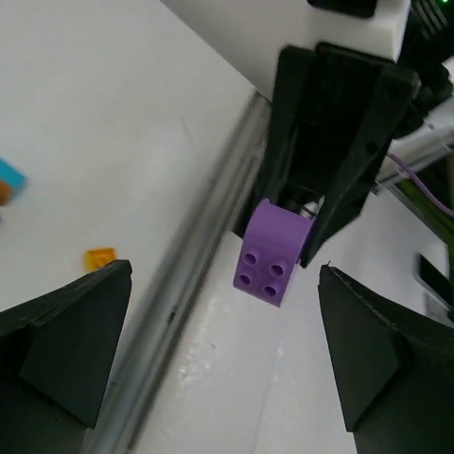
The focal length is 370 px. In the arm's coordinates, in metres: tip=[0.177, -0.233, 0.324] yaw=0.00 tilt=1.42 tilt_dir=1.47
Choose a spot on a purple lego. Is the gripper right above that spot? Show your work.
Purple lego: pixel (276, 232)
Spot straight below the gripper: (66, 370)
Gap right in the image ≈ 0.044 m
Gap up in the image ≈ 0.040 m
Image right, in the arm's axes = (cos(yaw), sin(yaw)) = (cos(0.00), sin(0.00)) = (1.000, 0.000)
Image up, in the arm's axes = (-sin(yaw), cos(yaw)) = (0.000, 1.000)
Move = gap right · image right + gap up · image up = 0.044 · (1.000, 0.000) + 0.040 · (0.000, 1.000) = (0.044, 0.040) m
Target = tip + move = (0.177, -0.233) + (0.044, 0.040) = (0.221, -0.193) m
Length of the move = √(0.044² + 0.040²) = 0.059 m
Lined up (within 0.02 m)? 0.059 ≥ 0.02, so no
